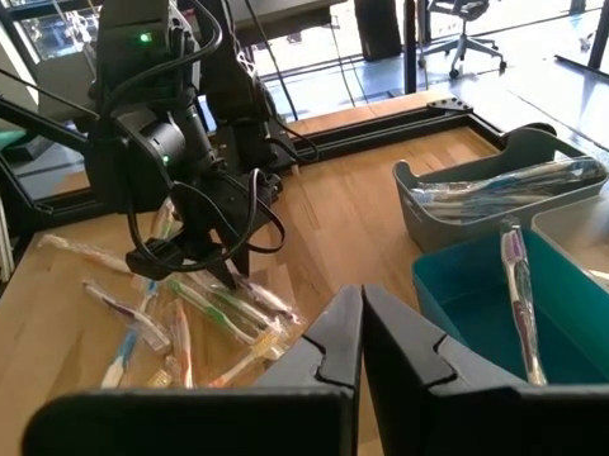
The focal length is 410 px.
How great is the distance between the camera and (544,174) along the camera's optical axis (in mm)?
437

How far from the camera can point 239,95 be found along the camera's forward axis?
0.583 meters

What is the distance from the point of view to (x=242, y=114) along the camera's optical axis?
0.607m

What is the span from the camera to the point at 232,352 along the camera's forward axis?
1.328ft

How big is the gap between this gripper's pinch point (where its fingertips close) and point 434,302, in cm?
24.7

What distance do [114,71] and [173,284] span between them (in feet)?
0.806

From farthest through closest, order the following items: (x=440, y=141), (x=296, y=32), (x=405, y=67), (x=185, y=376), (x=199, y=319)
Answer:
(x=405, y=67) → (x=296, y=32) → (x=440, y=141) → (x=199, y=319) → (x=185, y=376)

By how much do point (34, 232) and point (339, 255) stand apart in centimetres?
47.2

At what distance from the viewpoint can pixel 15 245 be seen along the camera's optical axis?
61.0 centimetres

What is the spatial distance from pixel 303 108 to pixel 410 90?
793mm

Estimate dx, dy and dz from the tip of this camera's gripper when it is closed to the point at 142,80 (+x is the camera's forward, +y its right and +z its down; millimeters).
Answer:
(229, -147, -138)

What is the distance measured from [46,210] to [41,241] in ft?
0.174

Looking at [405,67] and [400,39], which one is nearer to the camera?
[405,67]

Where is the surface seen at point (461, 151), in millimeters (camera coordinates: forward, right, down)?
(633, 247, -121)

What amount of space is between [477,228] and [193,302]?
0.311 m

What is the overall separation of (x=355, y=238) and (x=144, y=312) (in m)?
0.260

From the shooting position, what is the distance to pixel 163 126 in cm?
34.1

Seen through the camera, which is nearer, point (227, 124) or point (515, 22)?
point (227, 124)

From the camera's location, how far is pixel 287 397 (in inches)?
1.36

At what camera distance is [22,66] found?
3.125 metres

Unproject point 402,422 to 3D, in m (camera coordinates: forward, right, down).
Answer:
(0.069, 0.017, 0.033)

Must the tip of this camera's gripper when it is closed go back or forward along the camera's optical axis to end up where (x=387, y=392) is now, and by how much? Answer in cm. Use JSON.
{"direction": "back", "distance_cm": 3.0}

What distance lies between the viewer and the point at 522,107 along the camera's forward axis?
2.572m

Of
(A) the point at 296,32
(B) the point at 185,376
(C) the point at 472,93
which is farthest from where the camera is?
(C) the point at 472,93

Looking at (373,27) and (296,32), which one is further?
(373,27)

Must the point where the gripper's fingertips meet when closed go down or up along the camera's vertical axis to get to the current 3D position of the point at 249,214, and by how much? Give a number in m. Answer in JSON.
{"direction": "up", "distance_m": 0.031}

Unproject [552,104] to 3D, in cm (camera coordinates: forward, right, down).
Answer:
(252.9, 159.2, -79.4)
